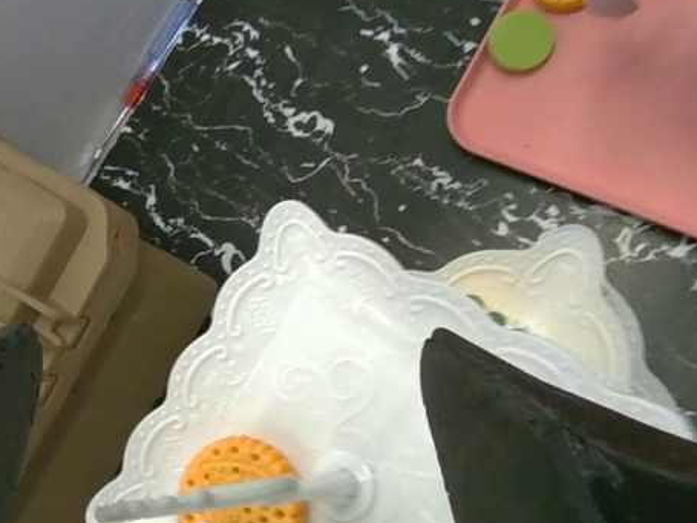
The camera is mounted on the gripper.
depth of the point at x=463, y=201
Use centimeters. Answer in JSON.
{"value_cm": 49.8}

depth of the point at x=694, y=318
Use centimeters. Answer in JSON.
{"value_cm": 43.7}

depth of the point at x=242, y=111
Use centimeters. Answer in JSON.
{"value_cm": 57.9}

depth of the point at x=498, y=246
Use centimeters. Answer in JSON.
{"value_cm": 48.3}

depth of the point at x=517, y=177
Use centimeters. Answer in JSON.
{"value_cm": 49.0}

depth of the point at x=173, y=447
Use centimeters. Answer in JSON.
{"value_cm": 23.8}

